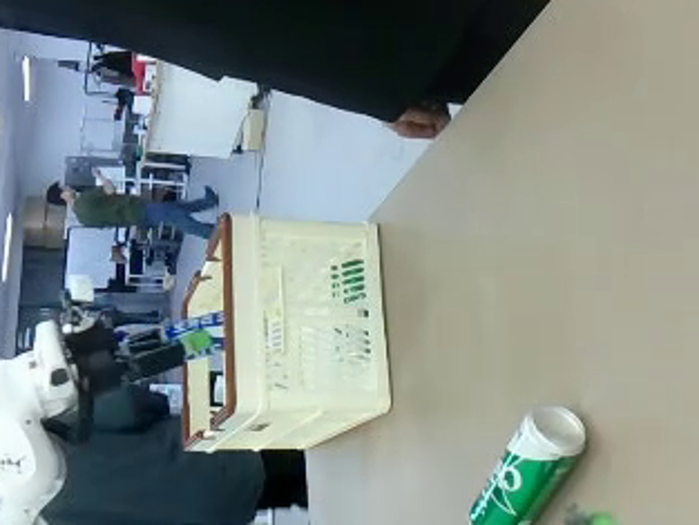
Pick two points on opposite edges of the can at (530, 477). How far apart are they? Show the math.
Physical size ≈ 5.1 cm
Endpoints: (500, 458), (555, 493)
Size in the image = √((555 − 500)² + (493 − 458)²) = 65 px
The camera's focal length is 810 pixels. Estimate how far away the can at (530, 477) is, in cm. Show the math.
Depth = focal length × physical size ÷ size in the image = 810 × 5.1 ÷ 65 = 63.6 cm
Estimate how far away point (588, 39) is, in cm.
61.1
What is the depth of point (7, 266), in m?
5.00
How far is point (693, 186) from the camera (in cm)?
50.3
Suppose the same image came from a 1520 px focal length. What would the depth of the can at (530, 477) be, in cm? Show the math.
Depth = focal length × physical size ÷ size in the image = 1520 × 5.1 ÷ 65 = 119.3 cm
